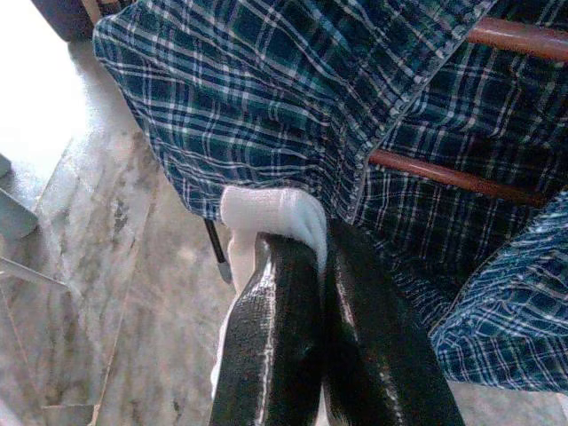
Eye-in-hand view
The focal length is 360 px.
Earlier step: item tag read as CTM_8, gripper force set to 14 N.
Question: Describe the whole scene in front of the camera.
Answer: Two dark gripper fingers are at a piece of white cloth in the middle of the view. Behind it, blue and white plaid fabric hangs around reddish-brown bars. Below is a marbled, brownish-grey floor, with bright light at the upper left.

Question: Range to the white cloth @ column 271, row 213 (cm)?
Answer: About 7.4 cm from the camera.

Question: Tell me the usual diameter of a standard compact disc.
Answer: A standard compact disc is 12 cm in diameter.

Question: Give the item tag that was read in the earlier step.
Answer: CTM_8

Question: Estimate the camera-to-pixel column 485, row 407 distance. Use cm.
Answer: I'd estimate 66.2 cm.

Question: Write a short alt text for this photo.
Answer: A black gripper with a white cloth in front of blue plaid fabric over a marbled floor.

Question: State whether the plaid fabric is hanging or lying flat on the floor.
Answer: Hanging

